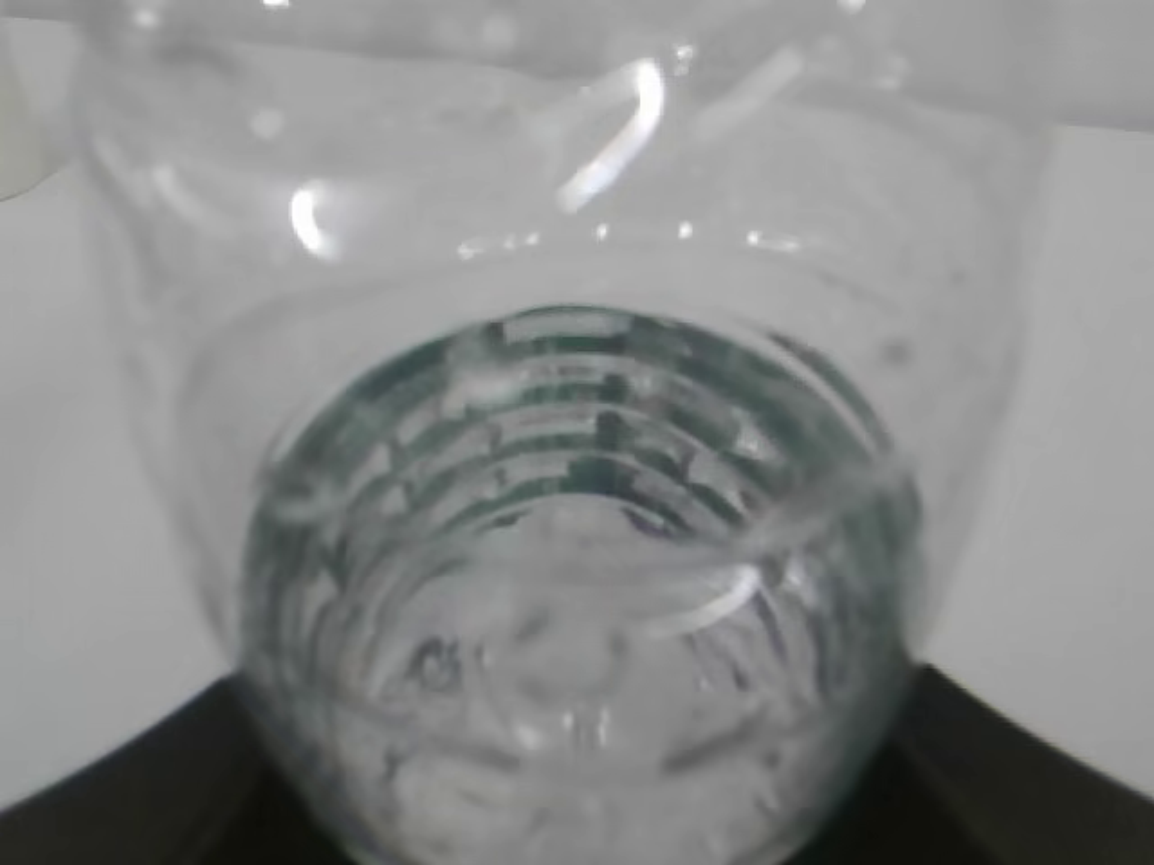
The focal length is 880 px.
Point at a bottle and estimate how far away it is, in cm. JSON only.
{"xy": [561, 273], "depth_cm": 35.2}
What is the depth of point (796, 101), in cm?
43.5
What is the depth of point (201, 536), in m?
0.265
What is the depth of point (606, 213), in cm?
38.0
